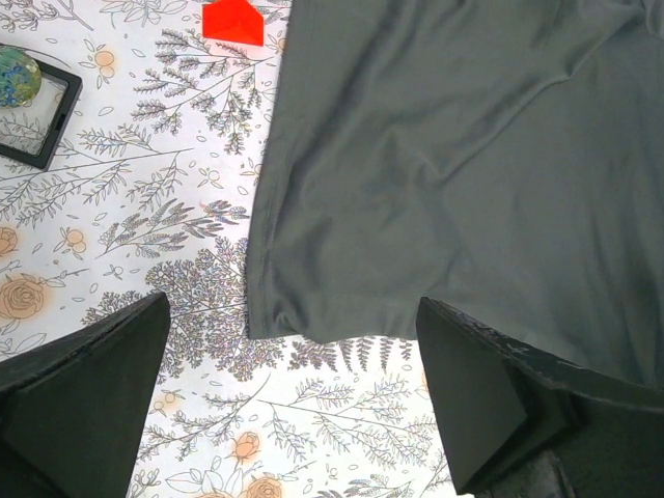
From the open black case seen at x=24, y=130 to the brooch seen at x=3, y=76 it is 3 centimeters.
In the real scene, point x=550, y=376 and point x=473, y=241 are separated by 33 centimeters, point to point.
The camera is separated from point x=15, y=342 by 27 centimeters.
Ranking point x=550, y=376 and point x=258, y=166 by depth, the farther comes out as point x=258, y=166.
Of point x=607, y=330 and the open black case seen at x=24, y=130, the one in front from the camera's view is the open black case seen at x=24, y=130.
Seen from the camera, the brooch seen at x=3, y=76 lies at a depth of 27 centimeters.
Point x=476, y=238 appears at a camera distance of 41 centimeters.
